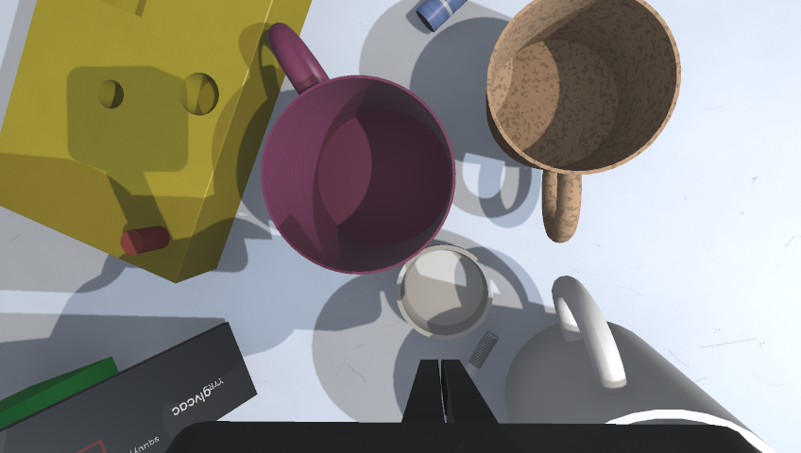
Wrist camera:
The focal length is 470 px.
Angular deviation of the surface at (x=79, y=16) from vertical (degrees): 90
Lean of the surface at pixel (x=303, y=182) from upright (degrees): 2
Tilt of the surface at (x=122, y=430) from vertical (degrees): 33
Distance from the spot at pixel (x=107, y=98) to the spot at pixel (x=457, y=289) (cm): 20.4
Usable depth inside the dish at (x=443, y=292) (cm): 1.1
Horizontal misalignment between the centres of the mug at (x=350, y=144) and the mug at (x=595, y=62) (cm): 9.5
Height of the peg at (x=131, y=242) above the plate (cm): 2.0
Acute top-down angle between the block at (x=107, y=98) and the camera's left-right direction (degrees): 68
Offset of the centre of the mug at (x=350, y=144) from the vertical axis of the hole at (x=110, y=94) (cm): 13.4
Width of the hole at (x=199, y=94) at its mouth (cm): 2.0
